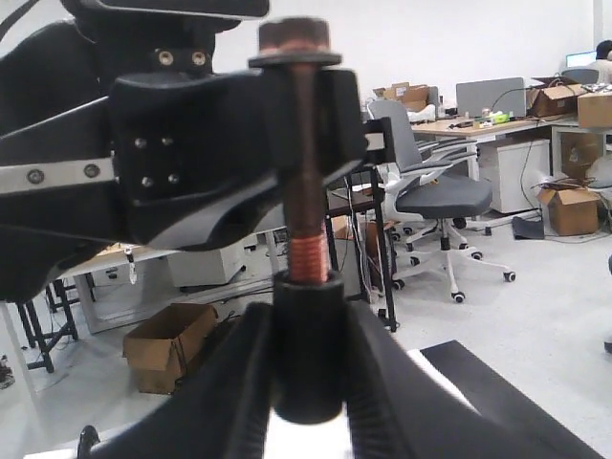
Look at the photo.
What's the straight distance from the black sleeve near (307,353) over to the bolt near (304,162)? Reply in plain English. Somewhere around 0.04 m.
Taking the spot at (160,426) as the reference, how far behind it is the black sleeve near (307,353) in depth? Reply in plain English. 0.04 m, approximately.
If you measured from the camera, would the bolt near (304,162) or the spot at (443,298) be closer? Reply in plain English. The bolt near (304,162) is closer to the camera.
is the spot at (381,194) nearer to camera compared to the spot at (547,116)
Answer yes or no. Yes.
